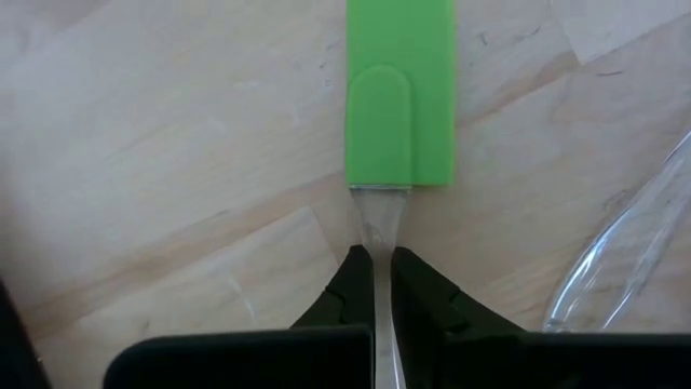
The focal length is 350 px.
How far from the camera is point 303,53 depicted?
0.112 metres

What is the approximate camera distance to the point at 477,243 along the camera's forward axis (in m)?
0.106

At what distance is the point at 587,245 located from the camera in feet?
0.328

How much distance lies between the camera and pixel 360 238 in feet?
0.367

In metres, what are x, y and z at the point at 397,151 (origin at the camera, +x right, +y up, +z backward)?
(0.014, 0.013, -0.098)

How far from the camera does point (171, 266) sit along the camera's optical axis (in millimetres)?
125

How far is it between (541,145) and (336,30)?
2.80 inches

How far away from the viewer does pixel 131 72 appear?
12.3 cm

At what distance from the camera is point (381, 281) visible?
0.080 metres

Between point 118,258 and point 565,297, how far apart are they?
0.498 feet

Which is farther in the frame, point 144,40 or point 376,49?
point 144,40

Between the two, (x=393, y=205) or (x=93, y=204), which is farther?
(x=93, y=204)

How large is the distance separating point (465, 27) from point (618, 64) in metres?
0.043

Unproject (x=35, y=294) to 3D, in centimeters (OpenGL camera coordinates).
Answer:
(-12.3, -3.8, -13.6)

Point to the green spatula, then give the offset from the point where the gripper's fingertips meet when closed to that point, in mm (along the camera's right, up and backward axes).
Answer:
(398, 103), offset (4, 45, 13)

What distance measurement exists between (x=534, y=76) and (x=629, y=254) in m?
0.057

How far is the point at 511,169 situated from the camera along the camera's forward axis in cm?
10.3
